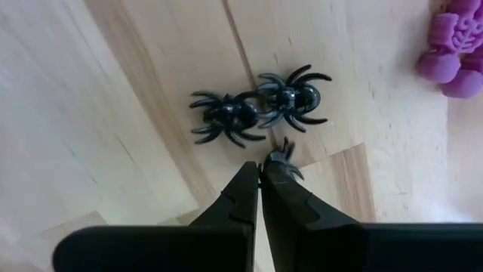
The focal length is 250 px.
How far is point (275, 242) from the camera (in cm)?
8.3
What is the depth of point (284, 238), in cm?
7.3
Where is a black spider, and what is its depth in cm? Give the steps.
Pixel: (292, 97)
Edge pixels: (261, 94), (320, 100)
Apparent size = √((320 − 261)² + (100 − 94)²) = 59 px
True size ≈ 2.5 cm
Depth = focal length × true size ÷ apparent size = 250 × 2.5 ÷ 59 = 10.6 cm
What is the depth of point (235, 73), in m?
0.097
